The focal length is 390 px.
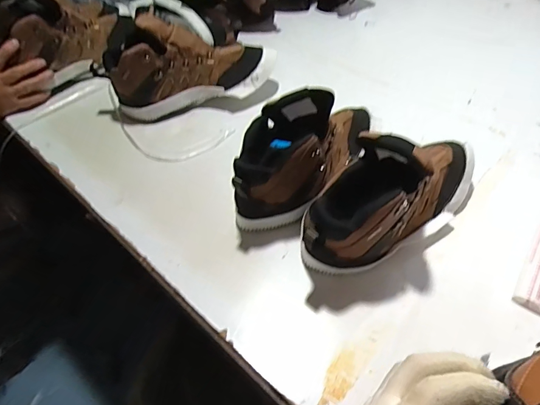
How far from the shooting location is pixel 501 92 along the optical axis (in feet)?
2.420

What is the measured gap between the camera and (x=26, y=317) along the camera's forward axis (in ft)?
3.588

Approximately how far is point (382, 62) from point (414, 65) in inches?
2.64

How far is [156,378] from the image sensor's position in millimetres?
1086

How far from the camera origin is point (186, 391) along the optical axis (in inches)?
40.71

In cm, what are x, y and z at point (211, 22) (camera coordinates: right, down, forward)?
(-12.6, -39.2, 84.7)

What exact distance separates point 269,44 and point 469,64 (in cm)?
43.9

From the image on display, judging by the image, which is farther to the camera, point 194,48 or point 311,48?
point 311,48

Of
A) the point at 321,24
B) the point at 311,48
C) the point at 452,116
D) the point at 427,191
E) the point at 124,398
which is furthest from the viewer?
the point at 124,398

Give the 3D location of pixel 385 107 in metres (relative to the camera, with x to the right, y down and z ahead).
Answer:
(0.219, -0.178, 0.717)

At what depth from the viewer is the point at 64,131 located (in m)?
0.703

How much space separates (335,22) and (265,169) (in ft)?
2.233

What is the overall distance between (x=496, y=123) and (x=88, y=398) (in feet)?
4.059

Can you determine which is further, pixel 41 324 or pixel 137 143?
pixel 41 324

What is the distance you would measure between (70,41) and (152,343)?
82.3 cm

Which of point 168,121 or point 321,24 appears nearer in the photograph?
point 168,121

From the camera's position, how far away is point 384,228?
16.86 inches

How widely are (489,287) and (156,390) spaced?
3.030 feet

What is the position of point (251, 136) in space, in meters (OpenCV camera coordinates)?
(-0.024, -0.088, 0.516)

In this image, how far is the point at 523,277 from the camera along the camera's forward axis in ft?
1.538

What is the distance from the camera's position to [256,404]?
992mm

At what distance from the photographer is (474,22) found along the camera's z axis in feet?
3.068

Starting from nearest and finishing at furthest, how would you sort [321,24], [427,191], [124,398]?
[427,191], [321,24], [124,398]
